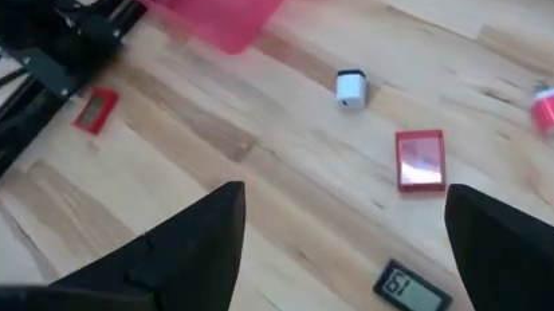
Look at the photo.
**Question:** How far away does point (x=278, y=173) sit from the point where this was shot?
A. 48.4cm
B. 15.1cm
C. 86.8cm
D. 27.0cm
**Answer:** A

